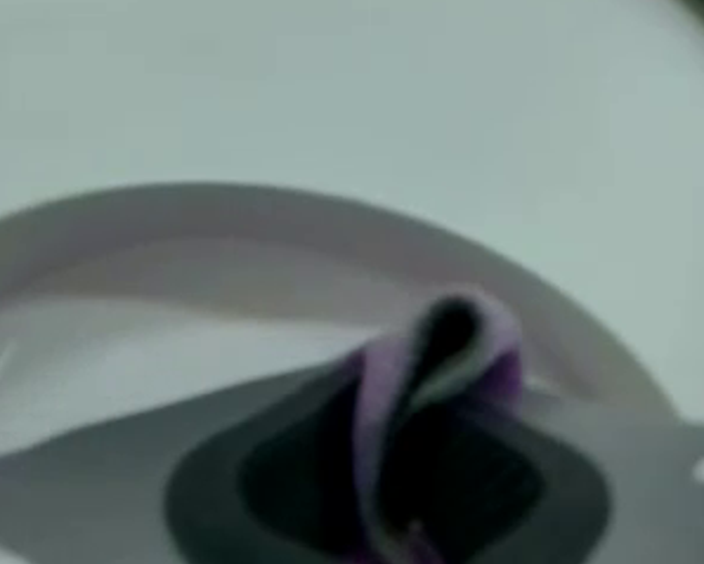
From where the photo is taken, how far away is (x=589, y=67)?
0.499 metres

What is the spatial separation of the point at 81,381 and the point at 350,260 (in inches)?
3.79

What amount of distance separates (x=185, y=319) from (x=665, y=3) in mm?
1716

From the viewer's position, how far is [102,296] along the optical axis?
0.353 feet

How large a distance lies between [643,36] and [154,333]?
116.8cm

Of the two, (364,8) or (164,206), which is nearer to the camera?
(164,206)

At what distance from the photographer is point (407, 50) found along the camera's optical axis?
393 millimetres

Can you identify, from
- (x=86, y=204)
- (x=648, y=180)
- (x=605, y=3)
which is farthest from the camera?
(x=605, y=3)

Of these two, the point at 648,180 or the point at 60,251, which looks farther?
the point at 648,180

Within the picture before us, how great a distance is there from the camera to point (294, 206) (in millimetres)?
107

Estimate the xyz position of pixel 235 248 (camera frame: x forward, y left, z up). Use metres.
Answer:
(0.113, 0.038, 0.010)

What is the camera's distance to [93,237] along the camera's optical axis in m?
0.099

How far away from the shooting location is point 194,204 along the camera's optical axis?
0.335 feet

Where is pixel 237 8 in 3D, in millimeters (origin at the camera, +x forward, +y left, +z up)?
(342, 149, 326)

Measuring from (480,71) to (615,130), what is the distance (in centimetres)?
28.8

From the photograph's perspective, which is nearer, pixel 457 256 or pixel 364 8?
pixel 457 256

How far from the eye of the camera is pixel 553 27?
19.67 inches

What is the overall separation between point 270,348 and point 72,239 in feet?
0.235

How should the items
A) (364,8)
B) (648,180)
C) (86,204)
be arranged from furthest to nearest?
(648,180)
(364,8)
(86,204)

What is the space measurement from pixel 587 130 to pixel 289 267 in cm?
56.7

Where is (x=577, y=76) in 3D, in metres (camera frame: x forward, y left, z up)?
(0.481, -0.399, 0.341)

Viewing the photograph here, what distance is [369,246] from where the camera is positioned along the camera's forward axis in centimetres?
11.5

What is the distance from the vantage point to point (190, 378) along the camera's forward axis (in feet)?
0.362
